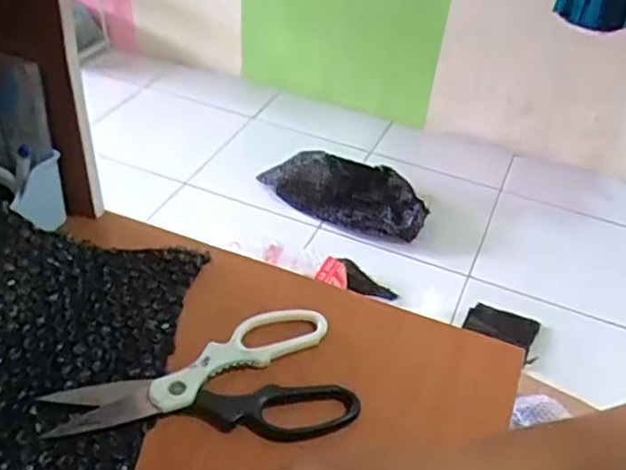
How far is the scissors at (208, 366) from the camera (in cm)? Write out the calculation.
Opposite edges: (42, 434), (360, 408)
Actual size across the view ~ 21.1 cm
Size in pixels = sqrt((360 - 42)**2 + (434 - 408)**2) = 319 px
Focal length ~ 640 px
Distance from the camera = focal length * actual size / size in pixels = 640 * 21.1 / 319 = 42.3 cm
